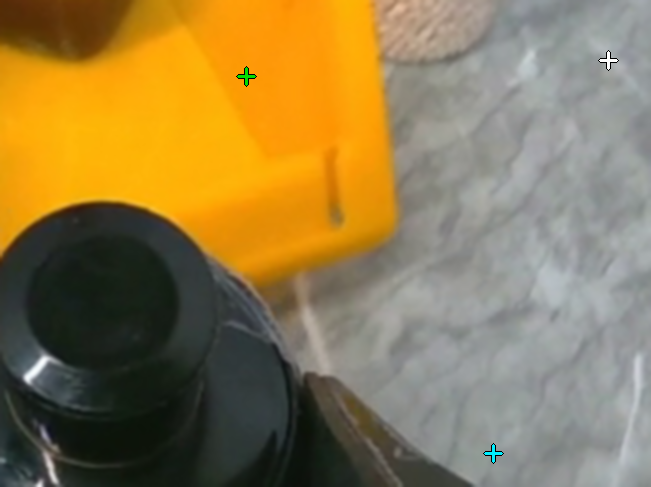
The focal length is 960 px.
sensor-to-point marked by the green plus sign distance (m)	0.27
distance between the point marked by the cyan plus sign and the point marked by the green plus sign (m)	0.12
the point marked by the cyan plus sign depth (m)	0.25
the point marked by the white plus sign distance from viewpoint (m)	0.33
